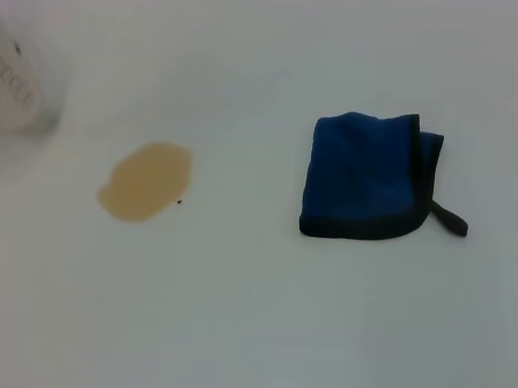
[request] Would the stain at (150, 179) go between two walls 4 centimeters apart? Reply YES or NO.
[reply] NO
